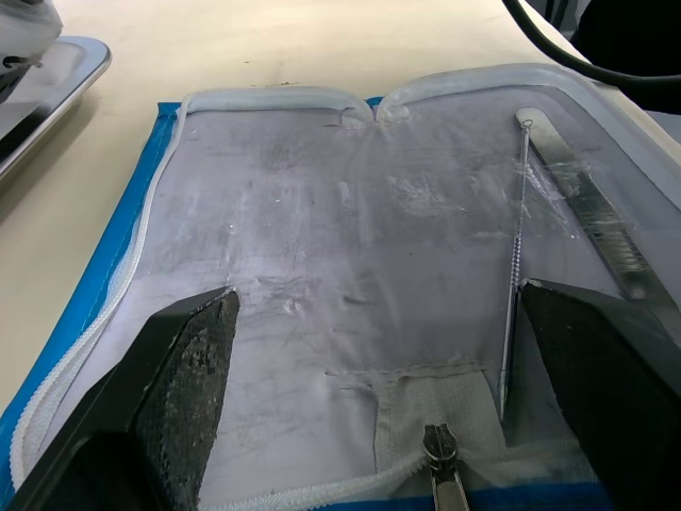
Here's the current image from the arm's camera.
From the lens, the spot at pixel x=66, y=200 is about 15.4 cm away.
In this image, the depth of the spot at pixel x=78, y=426 is roughly 5.5 cm.
The spot at pixel x=239, y=154 lies at roughly 16.0 cm from the camera.
The camera is separated from the spot at pixel x=112, y=235 by 13.5 cm.
Checking the spot at pixel x=641, y=157 against the spot at pixel x=108, y=141, the one with less depth is the spot at pixel x=641, y=157.
The camera sees the spot at pixel x=537, y=164 at a depth of 14.0 cm.
The direct distance between the spot at pixel x=239, y=154 and the spot at pixel x=78, y=426 works out to 12.2 cm.
